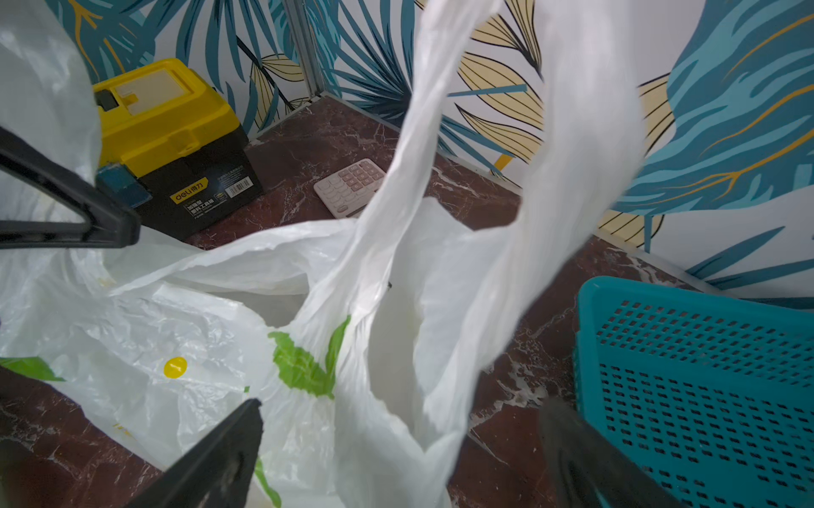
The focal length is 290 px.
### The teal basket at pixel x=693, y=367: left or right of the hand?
right

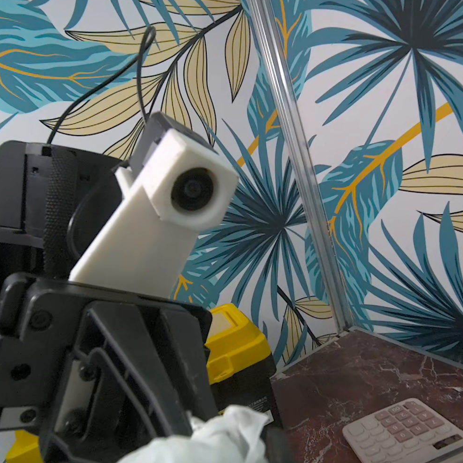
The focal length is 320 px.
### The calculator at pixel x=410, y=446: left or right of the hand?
right

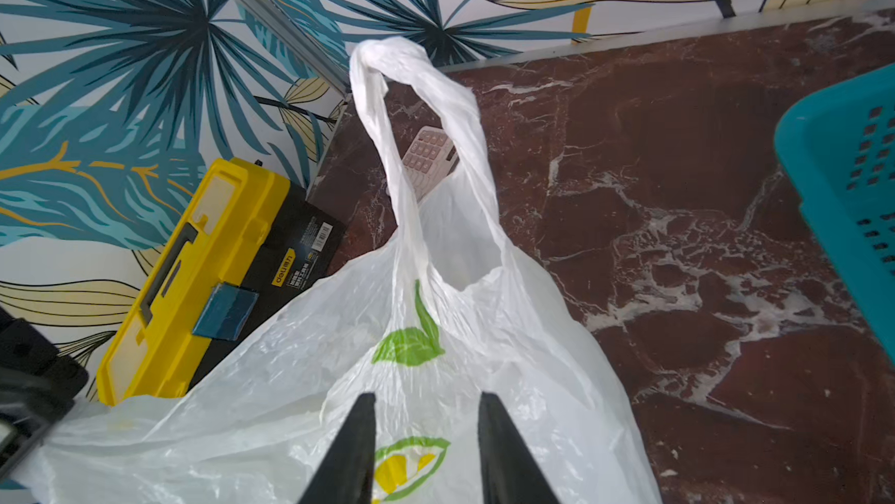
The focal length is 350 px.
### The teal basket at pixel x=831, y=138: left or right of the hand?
right

